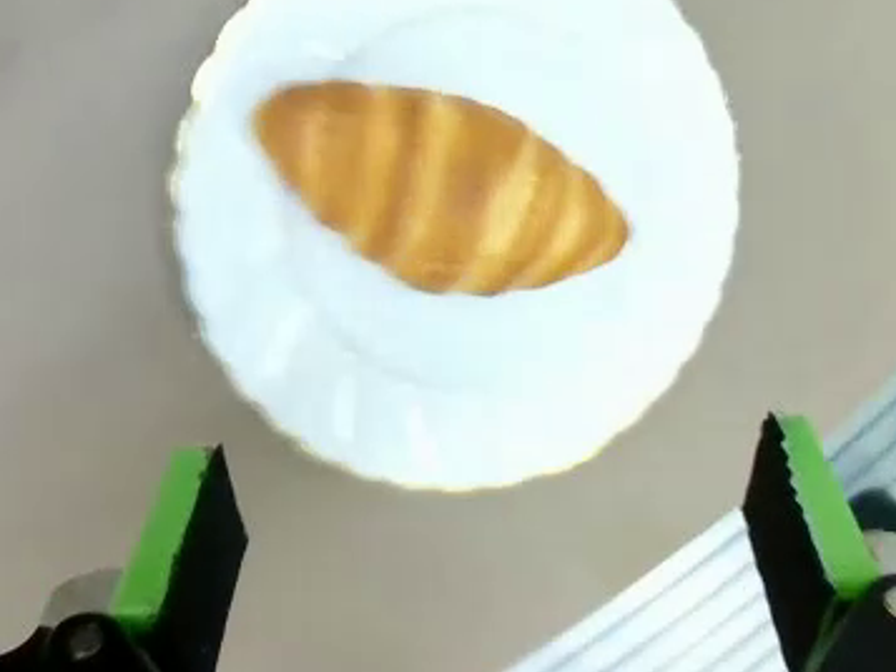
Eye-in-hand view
Physically speaking, which is wider, the round white plate at [623, 327] or the golden-brown ridged croissant? Answer: the round white plate
Find the round white plate at [623, 327] in the image. Is the golden-brown ridged croissant to the right or left of it? Answer: left
Using the golden-brown ridged croissant as the origin, is the round white plate at [623, 327] up or down along the image's vertical axis? Answer: down
